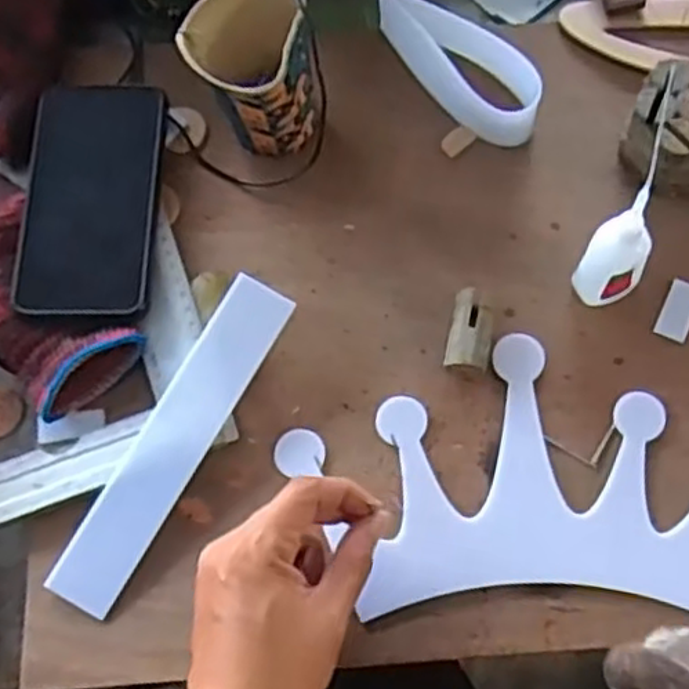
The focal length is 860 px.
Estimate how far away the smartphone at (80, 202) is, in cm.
54.2
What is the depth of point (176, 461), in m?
0.497
